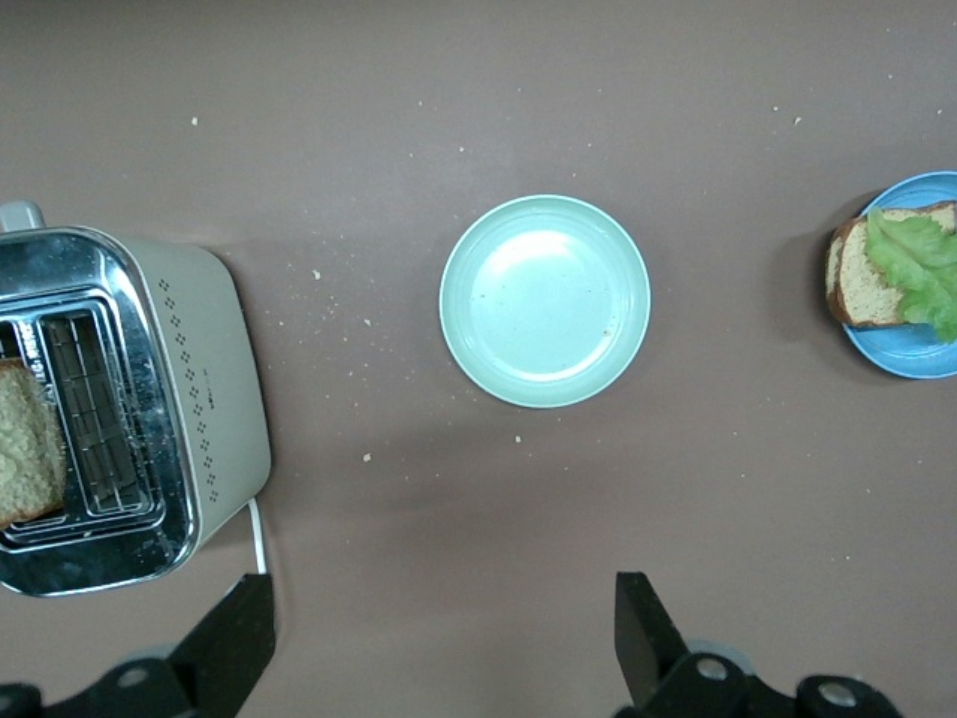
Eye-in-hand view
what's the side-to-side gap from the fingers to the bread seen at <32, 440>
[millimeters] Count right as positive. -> -297
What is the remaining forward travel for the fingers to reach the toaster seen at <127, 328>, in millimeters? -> 220
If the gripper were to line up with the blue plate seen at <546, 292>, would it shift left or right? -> right
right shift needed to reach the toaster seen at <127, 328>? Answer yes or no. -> No
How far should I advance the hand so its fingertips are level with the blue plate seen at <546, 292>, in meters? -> 0.41
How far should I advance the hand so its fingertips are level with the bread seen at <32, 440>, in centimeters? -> 23
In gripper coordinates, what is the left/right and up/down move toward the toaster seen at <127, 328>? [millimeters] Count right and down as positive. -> [-224, -68]
